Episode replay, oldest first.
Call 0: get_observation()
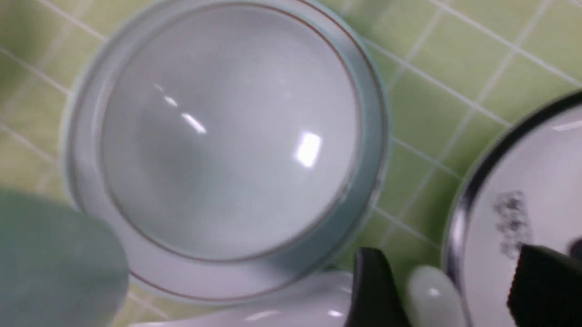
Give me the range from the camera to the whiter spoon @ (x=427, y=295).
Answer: approx. 0.207 m
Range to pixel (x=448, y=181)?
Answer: approx. 0.229 m
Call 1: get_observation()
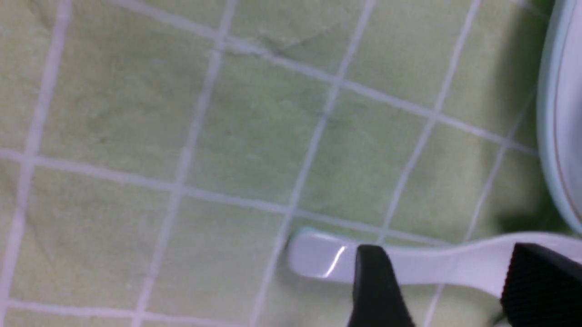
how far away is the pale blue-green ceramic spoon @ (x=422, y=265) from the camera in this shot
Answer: approx. 0.164 m
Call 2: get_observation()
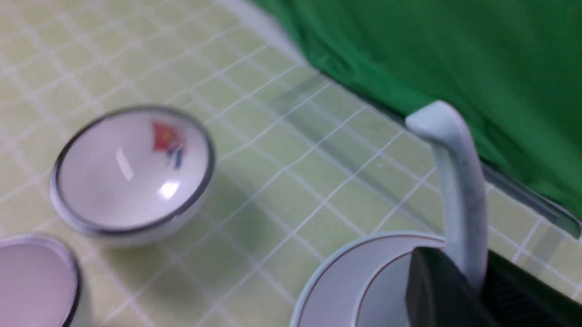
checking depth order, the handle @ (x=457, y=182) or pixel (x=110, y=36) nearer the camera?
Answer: the handle @ (x=457, y=182)
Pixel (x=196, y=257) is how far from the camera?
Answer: approx. 0.317 m
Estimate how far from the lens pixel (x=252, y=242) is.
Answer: approx. 0.327 m
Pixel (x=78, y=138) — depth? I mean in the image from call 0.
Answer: approx. 0.233 m
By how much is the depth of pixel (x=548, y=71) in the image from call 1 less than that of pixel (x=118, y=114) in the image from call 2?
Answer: 0.195 m
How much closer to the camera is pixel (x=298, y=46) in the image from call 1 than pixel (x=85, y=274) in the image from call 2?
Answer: 0.178 m
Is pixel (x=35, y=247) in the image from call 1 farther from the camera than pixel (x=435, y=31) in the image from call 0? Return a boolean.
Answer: false
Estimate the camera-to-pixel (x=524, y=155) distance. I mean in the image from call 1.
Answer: approx. 0.170 m
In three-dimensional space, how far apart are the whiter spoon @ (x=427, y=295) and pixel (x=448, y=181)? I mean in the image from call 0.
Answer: approx. 0.064 m
